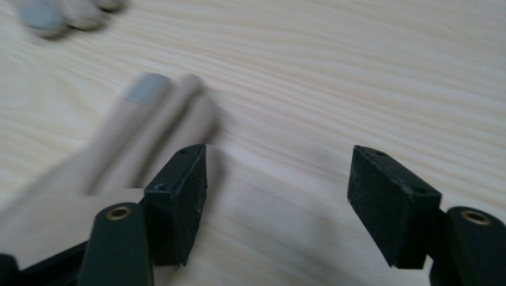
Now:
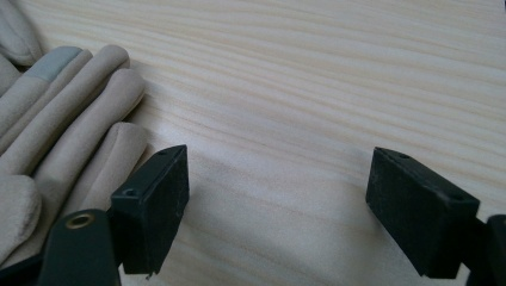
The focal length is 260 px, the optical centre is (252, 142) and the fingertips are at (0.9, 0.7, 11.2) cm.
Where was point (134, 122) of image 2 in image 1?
[211, 143]
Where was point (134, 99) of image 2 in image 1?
[210, 123]
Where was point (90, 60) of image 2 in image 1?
[174, 88]
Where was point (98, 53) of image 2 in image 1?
[181, 82]
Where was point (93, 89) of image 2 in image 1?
[179, 115]
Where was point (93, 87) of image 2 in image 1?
[179, 113]
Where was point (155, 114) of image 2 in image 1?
[227, 137]
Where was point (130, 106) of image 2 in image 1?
[208, 130]
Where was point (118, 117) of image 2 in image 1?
[199, 139]
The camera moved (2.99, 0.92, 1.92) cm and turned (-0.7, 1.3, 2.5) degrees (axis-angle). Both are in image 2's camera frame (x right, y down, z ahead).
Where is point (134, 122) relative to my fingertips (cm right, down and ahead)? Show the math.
Match in image 1: (211, 143)
Lens distortion: small
Without the rotation = (211, 143) rotated by (0.7, -1.3, -2.5) degrees = (205, 142)
Disparity in x = 205 - 134 = 71 px
Pixels from centre = 205 - 252 = -47 px
Depth = (focal length * move right - pixels from centre * move ahead) / disparity = (260 * 2.99 - (-47) * 1.92) / 71 = (777.4 - (-90.24)) / 71 = 867.64 / 71 = 12.2 cm
Right of the camera = (x - centre x) * depth / focal length = (134 - 252) * 12.2 / 260 = -5.5 cm
Down from the camera = (y - centre y) * depth / focal length = (122 - 142) * 12.2 / 260 = -0.9 cm
Offset = (right, down, depth) - fingertips = (-5.5, -0.9, 12.2) - (0.9, 0.7, 11.2) = (-6.4, -1.6, 1.0) cm
Would the fingertips close on that exact spot? no
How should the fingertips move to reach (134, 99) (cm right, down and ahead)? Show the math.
Match in image 1: (210, 123)
Lens distortion: small
Without the rotation = (210, 123) rotated by (0.7, -1.3, -2.5) degrees = (203, 122)
Disparity in x = 203 - 134 = 69 px
Pixels from centre = 203 - 252 = -49 px
Depth = (focal length * move right - pixels from centre * move ahead) / disparity = (260 * 2.99 - (-49) * 1.92) / 69 = (777.4 - (-94.08)) / 69 = 871.48 / 69 = 12.6 cm
Right of the camera = (x - centre x) * depth / focal length = (134 - 252) * 12.6 / 260 = -5.7 cm
Down from the camera = (y - centre y) * depth / focal length = (99 - 142) * 12.6 / 260 = -2.1 cm
Offset = (right, down, depth) - fingertips = (-5.7, -2.1, 12.6) - (0.9, 0.7, 11.2) = (-6.6, -2.8, 1.4) cm
Would the fingertips close on that exact spot? no
